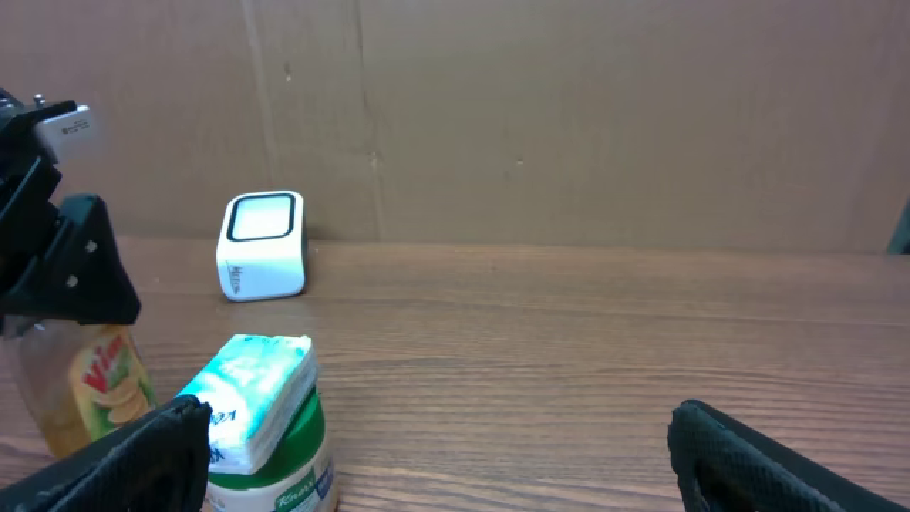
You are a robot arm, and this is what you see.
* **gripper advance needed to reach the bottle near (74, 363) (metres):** 0.131
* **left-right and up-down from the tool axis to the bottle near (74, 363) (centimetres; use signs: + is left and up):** 20.9, -8.9
